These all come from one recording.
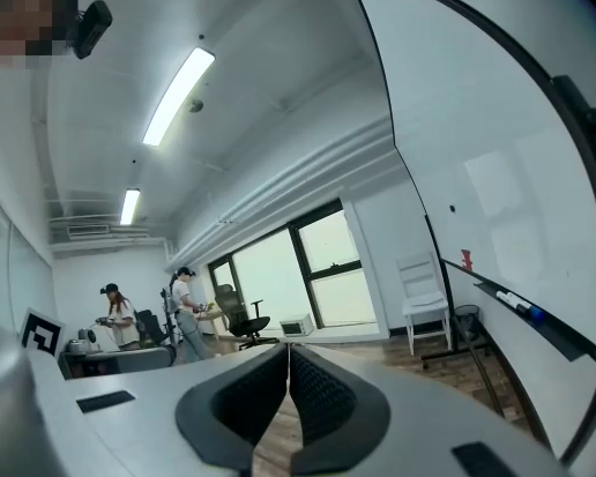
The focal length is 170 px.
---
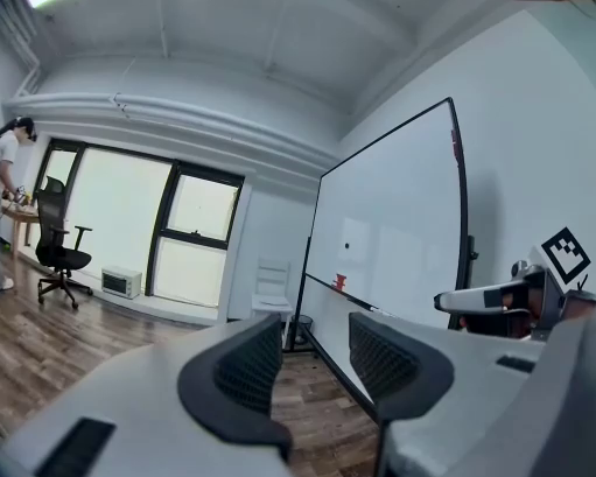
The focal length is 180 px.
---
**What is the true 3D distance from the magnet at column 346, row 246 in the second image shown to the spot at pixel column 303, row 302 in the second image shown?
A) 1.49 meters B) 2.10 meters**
A)

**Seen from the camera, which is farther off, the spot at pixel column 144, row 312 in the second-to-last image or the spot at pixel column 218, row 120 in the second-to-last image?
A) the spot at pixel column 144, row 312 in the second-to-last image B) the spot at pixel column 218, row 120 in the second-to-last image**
A)

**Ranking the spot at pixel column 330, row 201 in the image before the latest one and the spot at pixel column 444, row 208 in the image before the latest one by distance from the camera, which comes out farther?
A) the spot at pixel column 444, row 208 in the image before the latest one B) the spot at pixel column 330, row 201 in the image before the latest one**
B)

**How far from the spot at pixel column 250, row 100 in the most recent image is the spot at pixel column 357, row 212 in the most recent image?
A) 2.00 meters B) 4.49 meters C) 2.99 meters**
A)

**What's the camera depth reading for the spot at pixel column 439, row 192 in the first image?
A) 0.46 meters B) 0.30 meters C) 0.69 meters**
C)

